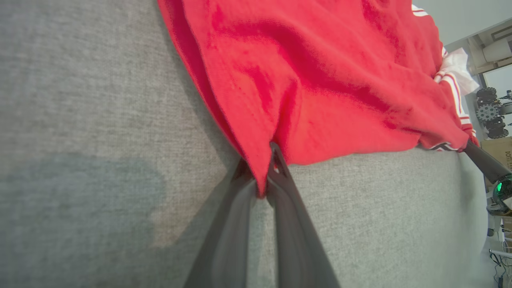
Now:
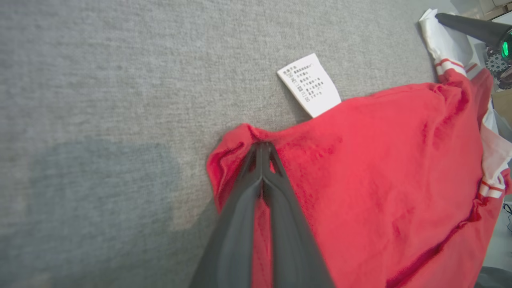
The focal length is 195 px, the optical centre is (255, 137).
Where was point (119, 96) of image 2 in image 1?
[105, 12]
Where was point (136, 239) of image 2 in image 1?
[86, 144]
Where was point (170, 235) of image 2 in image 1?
[123, 152]
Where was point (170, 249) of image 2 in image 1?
[120, 165]
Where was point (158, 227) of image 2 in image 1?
[112, 139]
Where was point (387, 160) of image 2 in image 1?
[365, 149]
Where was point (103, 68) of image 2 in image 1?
out of view
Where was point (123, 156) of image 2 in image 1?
[94, 62]
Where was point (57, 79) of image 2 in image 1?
out of view
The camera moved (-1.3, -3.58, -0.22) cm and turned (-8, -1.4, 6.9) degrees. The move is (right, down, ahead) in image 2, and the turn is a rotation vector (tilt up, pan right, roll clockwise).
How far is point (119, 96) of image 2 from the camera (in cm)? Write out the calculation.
In image 1: (105, 12)
Lens distortion: too large to triangulate
Depth by eye ≈ 6.8 cm
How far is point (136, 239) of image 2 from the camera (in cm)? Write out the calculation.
In image 1: (86, 144)
Lens distortion: too large to triangulate
Depth by eye ≈ 6.7 cm
